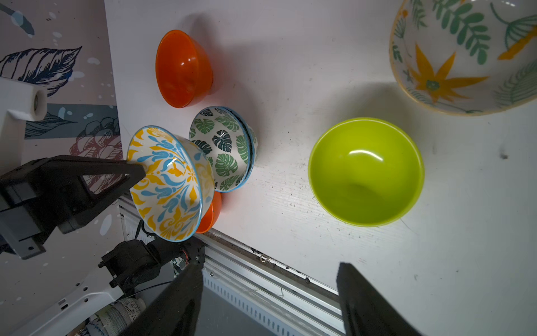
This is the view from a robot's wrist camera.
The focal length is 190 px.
1. If the gripper moves 400 mm in the direction it points, is it still short of the yellow-floral white bowl at column 464, row 52, or not?
Nope
2. In the left-right direction, how far is the yellow-floral white bowl at column 464, row 52 from the fingers? Give it in mm. Digits only. Positive means right.
193
3. Tell me how far into the scene the lime green bowl at column 365, row 172 sits, measured from the camera. Give it in mm. Digits only.
239
4. Is the lime green bowl at column 365, row 172 to the gripper's left or to its right?
right
5. Which way, up or down in its own camera frame, should the end effector shift to point directly at the yellow-floral white bowl at column 464, row 52?
up
